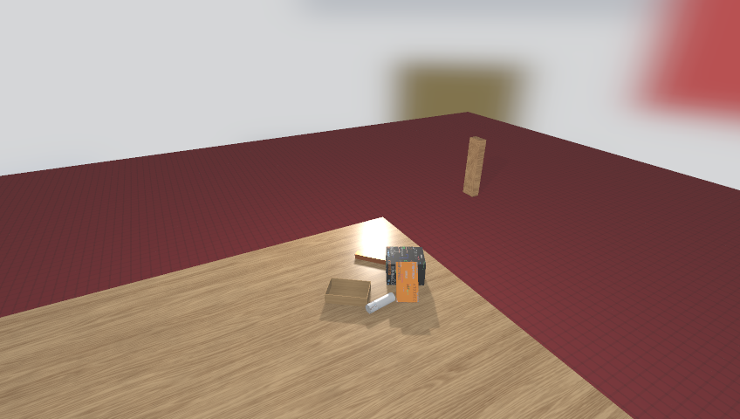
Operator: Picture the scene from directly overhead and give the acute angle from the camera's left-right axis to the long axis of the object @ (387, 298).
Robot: 37 deg
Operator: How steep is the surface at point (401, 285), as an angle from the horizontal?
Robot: 45 deg
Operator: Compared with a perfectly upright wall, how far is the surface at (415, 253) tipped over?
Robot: 90 deg
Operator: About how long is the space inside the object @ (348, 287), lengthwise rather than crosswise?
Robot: 0.094 m
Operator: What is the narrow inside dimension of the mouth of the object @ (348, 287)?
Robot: 0.059 m
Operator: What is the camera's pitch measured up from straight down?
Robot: 63 deg
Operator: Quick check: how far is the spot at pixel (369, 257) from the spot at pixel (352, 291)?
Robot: 0.133 m
